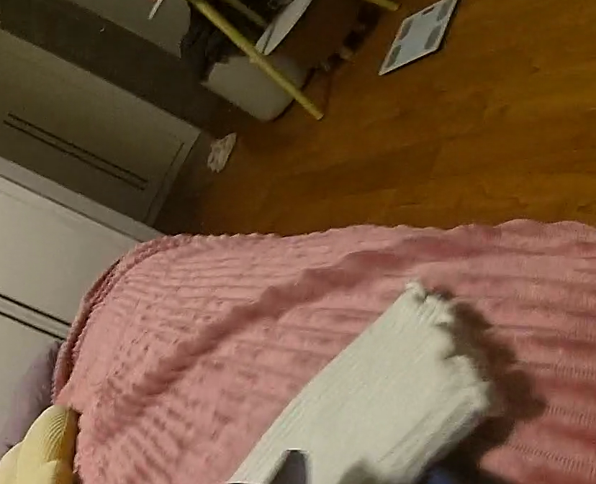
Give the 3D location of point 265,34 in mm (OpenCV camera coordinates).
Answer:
(-138, -788, 1928)

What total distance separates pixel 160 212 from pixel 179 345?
11.405ft

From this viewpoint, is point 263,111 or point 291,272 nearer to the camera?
point 291,272

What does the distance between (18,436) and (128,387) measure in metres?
0.775

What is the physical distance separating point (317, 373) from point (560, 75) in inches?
38.75

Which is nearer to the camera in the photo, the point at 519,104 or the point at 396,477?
the point at 396,477

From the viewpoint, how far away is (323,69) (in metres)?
2.136

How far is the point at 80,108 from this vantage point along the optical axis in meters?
3.621

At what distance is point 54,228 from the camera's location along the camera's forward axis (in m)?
2.020

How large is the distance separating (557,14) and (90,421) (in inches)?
47.22

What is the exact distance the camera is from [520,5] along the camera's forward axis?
1.184m

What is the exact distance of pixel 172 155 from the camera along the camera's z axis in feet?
12.949

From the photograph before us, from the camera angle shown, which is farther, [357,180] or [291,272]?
[357,180]

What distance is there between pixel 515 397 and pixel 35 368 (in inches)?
48.12

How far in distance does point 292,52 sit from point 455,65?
0.747 meters

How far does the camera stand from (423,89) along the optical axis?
1389 millimetres

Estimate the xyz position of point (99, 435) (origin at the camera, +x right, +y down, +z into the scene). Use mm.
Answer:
(-205, 186, 492)

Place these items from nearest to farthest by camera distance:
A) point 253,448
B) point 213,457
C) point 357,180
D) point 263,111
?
point 253,448 < point 213,457 < point 357,180 < point 263,111

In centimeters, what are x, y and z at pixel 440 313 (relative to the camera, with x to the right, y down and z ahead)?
(4.6, 2.3, 17.0)

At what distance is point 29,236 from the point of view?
1.974m

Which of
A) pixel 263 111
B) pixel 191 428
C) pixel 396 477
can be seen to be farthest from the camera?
pixel 263 111

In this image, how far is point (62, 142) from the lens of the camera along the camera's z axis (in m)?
3.557

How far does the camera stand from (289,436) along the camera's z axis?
19.7cm
